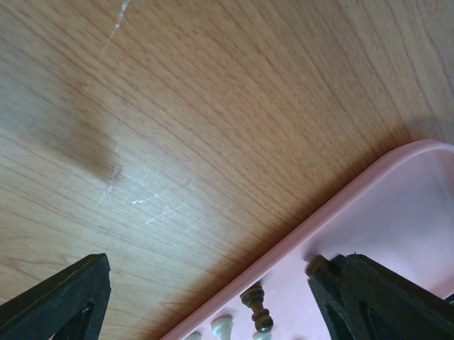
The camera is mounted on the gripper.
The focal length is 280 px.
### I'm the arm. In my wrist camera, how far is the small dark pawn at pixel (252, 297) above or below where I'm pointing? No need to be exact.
Offset is 0.07 m down.

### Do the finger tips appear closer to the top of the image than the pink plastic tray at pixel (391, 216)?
No.

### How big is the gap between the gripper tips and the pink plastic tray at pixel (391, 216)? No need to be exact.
Looks like 0.14 m.

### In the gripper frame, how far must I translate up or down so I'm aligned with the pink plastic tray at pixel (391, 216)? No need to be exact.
It's 0.03 m down.

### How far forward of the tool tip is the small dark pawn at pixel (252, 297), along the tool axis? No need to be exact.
About 0.05 m along the axis.

